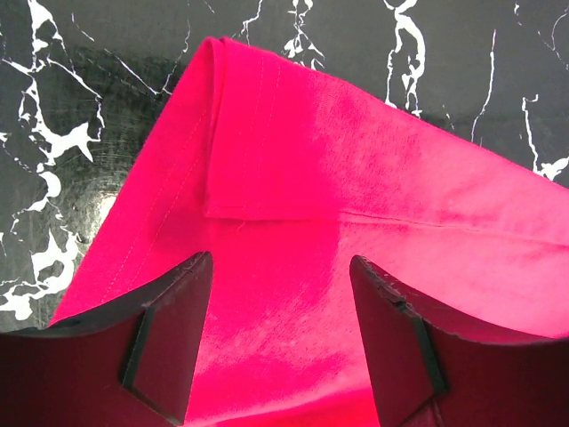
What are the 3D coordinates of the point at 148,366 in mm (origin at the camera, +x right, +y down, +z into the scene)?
(-32, 35, 80)

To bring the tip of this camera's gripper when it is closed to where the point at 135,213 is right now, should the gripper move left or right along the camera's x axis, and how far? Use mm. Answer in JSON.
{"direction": "left", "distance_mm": 60}

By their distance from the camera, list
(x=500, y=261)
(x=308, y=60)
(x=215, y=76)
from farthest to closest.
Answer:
(x=500, y=261) > (x=308, y=60) > (x=215, y=76)

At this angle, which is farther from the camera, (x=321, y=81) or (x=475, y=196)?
(x=475, y=196)

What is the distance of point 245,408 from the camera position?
17.2cm

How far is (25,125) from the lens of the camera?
0.422 ft

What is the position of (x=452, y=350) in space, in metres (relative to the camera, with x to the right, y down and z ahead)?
(0.029, 0.024, 0.060)

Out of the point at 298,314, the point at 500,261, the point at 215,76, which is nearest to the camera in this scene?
the point at 215,76

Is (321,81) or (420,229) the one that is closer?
(321,81)

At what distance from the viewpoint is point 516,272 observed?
8.10 inches

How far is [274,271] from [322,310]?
0.034m

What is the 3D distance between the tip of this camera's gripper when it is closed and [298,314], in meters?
0.039

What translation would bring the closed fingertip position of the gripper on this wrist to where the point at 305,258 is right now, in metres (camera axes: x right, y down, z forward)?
(0.011, 0.001, 0.018)

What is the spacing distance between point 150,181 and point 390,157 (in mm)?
110

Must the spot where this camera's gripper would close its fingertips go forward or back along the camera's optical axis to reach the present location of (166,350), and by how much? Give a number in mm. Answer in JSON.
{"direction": "back", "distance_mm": 58}

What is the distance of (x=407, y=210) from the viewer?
0.175 metres

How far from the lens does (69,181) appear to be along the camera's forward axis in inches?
5.37

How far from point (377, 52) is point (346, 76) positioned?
1.9cm

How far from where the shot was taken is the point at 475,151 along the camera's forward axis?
0.177 meters

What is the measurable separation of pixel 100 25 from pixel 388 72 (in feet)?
0.398

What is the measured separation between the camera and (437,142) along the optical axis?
0.170m

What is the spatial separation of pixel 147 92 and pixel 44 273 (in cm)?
8.5

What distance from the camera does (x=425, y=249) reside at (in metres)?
0.185

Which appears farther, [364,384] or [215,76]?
[364,384]

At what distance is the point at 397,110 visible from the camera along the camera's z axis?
161mm

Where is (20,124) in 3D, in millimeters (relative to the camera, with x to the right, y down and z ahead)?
(-99, -34, 128)

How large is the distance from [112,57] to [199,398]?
6.12 inches
